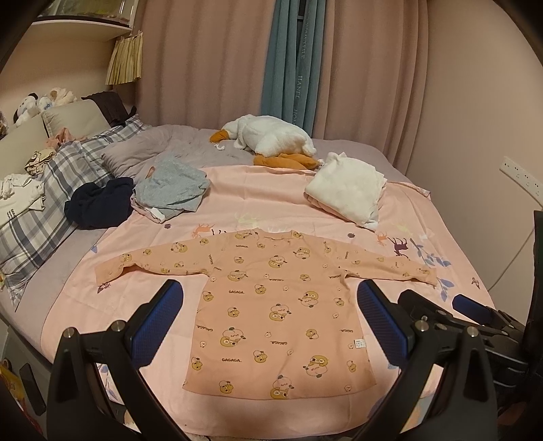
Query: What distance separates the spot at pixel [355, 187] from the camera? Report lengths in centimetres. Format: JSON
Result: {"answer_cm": 68.1}
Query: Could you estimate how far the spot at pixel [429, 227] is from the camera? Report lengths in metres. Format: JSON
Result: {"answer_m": 0.683}
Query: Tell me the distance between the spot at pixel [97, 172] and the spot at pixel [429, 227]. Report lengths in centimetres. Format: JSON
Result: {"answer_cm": 143.9}
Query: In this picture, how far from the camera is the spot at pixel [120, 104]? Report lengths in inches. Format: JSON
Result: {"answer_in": 38.1}
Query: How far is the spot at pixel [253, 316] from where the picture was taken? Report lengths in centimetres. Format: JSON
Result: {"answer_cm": 38.9}
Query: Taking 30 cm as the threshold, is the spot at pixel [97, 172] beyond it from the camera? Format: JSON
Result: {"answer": true}
